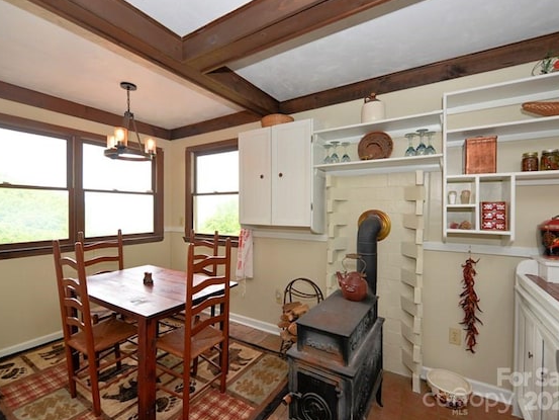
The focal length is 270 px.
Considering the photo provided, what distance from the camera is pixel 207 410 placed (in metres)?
1.88

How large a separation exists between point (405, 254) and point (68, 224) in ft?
11.3

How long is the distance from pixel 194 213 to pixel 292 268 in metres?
1.69

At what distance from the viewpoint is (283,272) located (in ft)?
9.72

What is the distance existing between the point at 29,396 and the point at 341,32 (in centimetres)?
340

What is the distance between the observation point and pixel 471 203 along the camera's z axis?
6.20 feet

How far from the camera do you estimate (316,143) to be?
2482 millimetres

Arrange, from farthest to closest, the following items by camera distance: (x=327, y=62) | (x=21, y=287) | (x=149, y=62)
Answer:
1. (x=21, y=287)
2. (x=327, y=62)
3. (x=149, y=62)

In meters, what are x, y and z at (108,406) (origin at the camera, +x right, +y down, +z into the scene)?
(-1.20, 1.38, 1.89)

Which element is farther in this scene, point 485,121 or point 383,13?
point 485,121

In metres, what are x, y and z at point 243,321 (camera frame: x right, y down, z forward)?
(-0.44, 1.34, 3.25)

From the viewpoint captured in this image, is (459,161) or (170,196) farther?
(170,196)

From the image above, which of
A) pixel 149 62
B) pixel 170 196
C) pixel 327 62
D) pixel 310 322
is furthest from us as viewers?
pixel 170 196

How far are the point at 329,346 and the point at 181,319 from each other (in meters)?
2.47

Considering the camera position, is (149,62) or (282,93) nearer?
(149,62)

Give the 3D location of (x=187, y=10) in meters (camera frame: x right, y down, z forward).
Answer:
(-0.54, -1.18, 1.60)

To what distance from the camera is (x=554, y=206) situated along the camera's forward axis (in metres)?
1.81

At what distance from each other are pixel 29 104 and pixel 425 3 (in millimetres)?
3464

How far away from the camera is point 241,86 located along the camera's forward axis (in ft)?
7.84

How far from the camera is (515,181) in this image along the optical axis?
178 cm

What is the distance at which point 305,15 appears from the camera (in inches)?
58.2

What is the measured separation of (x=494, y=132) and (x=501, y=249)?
0.83 meters

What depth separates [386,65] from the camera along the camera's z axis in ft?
7.21
